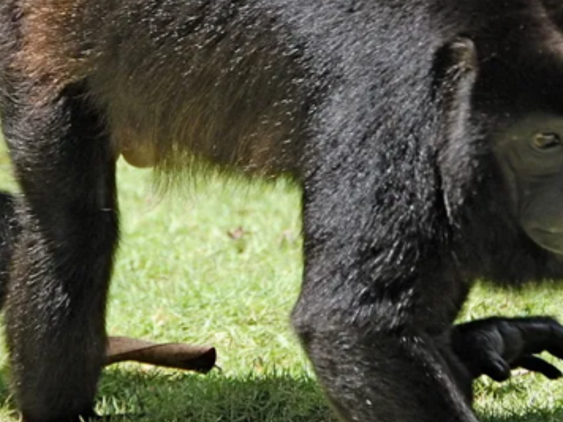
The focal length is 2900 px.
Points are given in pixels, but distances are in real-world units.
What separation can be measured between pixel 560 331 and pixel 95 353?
5.70 ft

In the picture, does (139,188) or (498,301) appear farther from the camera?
(139,188)

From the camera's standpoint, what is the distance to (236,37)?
9353 millimetres

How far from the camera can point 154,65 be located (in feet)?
31.9

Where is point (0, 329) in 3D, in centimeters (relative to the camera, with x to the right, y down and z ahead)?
(-112, 47, 1157)

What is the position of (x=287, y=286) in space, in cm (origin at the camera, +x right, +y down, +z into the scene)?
(2, 33, 1262)

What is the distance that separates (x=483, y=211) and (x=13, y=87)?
231 cm

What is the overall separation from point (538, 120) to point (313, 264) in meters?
0.85

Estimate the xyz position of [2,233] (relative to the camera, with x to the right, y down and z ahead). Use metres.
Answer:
(-1.04, 0.08, 10.83)

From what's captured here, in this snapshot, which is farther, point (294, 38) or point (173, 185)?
point (173, 185)

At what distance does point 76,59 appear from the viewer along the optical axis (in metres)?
9.96

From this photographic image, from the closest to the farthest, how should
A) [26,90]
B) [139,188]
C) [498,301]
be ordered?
[26,90], [498,301], [139,188]

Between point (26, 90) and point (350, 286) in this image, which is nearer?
point (350, 286)

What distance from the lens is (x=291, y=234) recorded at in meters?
13.8

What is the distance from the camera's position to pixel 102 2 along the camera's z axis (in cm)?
981

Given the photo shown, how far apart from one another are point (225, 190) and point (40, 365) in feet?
3.36

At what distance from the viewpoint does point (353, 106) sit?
872 cm

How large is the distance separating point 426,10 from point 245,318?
3.72 meters

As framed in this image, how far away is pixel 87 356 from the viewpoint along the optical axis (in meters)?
10.5

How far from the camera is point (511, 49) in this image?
27.2ft

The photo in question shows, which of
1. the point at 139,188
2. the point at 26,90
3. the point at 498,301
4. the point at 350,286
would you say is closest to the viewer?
the point at 350,286

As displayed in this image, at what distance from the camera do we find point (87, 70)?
9.96 metres

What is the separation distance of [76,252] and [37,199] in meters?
0.23
